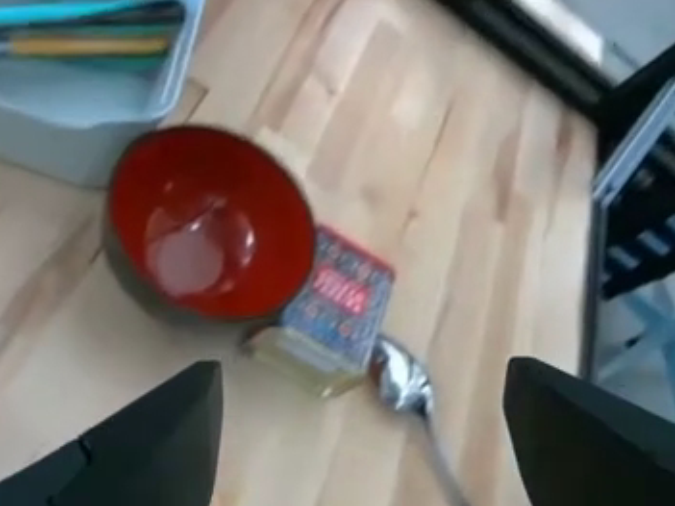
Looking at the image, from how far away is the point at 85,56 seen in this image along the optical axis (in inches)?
14.72

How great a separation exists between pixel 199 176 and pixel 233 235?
0.038 meters

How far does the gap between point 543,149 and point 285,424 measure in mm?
410

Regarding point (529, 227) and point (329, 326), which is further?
point (529, 227)

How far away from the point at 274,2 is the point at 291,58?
5.7 cm

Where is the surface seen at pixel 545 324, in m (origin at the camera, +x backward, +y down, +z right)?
(-0.516, 0.059, 0.170)

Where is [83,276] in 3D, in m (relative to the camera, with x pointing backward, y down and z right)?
(-0.337, 0.013, -0.140)

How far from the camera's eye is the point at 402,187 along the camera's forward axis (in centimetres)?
50.1

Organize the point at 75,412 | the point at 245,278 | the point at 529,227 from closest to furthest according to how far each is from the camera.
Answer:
the point at 75,412 → the point at 245,278 → the point at 529,227

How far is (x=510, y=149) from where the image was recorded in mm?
600

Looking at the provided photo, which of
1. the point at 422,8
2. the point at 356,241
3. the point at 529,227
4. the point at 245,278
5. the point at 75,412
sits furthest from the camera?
the point at 422,8

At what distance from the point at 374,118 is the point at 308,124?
0.068 metres

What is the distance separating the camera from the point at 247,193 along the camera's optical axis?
35.8cm

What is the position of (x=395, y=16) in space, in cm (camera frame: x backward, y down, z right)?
(-59.8, -22.3, 5.4)

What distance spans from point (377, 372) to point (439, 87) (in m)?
0.300

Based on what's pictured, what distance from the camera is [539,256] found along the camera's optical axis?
0.551 meters

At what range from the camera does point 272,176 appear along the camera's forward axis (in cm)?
35.6

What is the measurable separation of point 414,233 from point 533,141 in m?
0.217

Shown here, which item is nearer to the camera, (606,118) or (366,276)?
(366,276)

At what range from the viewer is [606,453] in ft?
0.254

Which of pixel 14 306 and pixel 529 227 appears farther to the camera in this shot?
pixel 529 227

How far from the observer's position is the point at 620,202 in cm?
76.5

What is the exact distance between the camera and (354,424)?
38.3 centimetres
